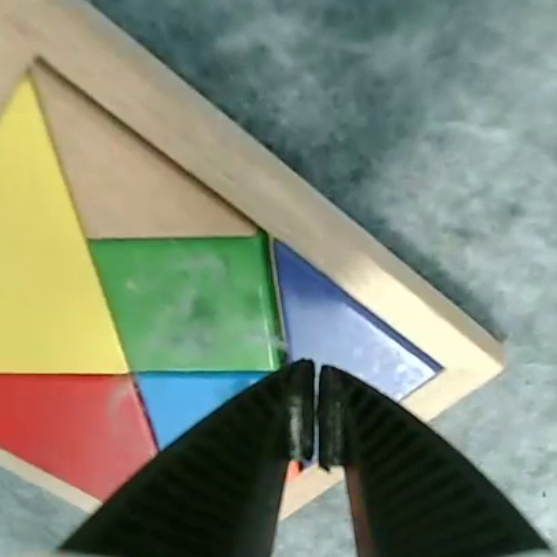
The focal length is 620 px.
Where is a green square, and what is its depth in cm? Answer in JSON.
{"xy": [193, 301], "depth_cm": 13.4}
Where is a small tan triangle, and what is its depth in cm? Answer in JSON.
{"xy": [132, 195], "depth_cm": 12.2}
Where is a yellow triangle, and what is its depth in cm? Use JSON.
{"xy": [4, 294], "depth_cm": 13.4}
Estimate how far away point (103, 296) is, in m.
0.135
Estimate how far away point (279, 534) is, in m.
0.193
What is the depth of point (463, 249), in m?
0.132
